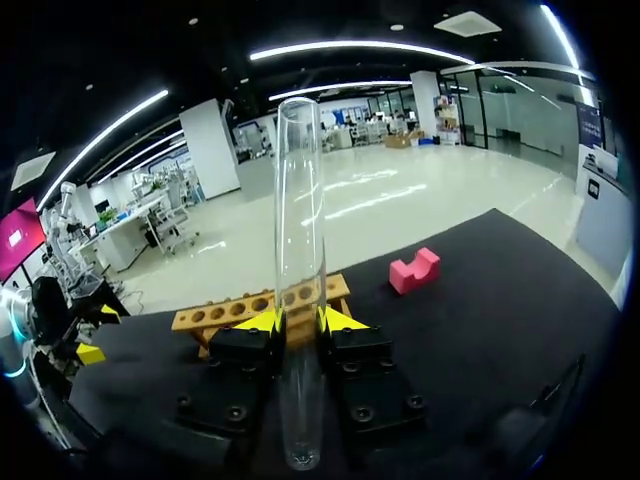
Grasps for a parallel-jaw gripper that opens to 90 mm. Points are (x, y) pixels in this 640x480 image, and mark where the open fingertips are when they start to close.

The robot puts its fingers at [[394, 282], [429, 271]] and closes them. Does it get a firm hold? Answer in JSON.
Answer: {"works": false, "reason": "too_narrow"}

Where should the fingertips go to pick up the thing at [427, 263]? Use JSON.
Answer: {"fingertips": [[408, 260], [437, 284]]}

